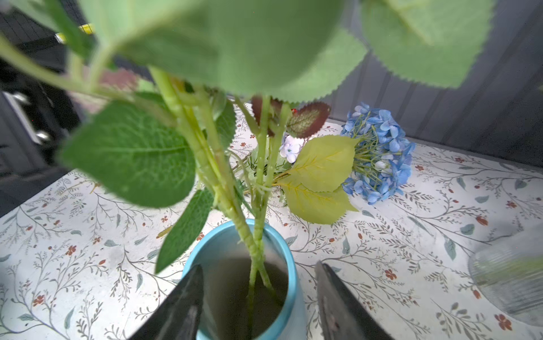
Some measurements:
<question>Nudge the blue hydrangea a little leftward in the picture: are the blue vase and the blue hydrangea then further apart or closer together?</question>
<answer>closer together</answer>
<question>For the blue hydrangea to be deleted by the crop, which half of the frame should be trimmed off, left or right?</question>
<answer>right</answer>
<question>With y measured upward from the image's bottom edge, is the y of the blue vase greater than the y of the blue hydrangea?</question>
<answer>no</answer>
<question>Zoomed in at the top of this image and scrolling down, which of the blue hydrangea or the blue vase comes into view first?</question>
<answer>the blue hydrangea</answer>
